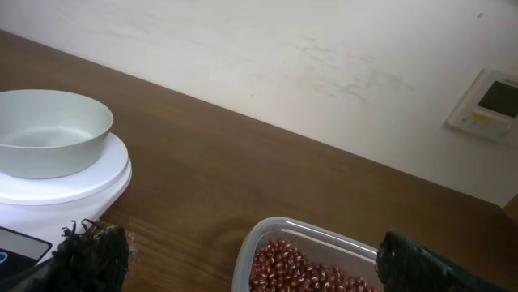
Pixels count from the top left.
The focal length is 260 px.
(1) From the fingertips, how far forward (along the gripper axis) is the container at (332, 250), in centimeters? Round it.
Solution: Close to 12 cm.
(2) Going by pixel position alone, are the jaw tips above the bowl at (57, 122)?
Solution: No.
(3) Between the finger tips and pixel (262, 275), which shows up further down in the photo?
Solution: In the photo, pixel (262, 275) appears further down.
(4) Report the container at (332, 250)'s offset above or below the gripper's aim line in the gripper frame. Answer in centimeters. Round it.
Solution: It's 13 cm down in the gripper's frame.
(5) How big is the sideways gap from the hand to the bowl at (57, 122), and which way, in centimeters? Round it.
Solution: Close to 24 cm left.
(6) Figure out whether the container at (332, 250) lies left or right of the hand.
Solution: Right.
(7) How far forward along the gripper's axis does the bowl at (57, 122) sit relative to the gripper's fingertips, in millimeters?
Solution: Approx. 224 mm.
